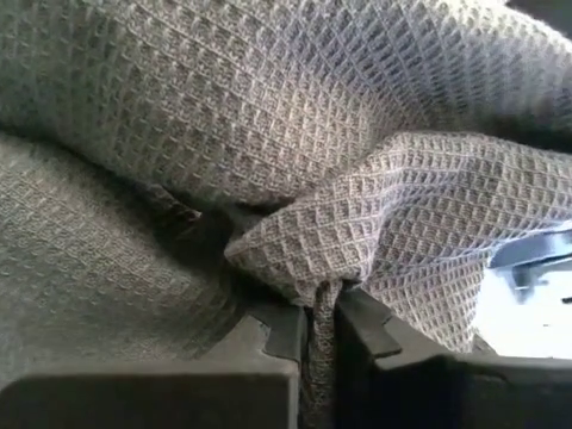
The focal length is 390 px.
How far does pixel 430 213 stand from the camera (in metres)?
0.11

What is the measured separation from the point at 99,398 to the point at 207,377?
1.1 cm

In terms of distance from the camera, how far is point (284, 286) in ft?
0.28

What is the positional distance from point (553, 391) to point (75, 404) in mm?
44

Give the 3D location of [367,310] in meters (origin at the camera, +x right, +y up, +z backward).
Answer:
(0.016, -0.019, -0.079)

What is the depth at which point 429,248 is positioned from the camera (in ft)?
0.36

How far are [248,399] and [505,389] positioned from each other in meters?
0.02

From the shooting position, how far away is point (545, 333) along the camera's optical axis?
3.28 metres

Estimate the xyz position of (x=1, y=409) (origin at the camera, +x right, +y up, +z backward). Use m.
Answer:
(-0.027, -0.018, -0.035)

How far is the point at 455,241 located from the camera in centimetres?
11.1

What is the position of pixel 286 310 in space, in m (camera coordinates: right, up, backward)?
(0.000, -0.019, -0.078)

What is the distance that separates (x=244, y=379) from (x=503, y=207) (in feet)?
0.33

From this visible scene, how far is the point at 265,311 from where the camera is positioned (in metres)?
0.08

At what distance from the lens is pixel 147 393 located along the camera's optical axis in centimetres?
3.5

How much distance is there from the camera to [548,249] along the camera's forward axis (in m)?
2.80

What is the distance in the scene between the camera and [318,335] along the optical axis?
0.281 feet
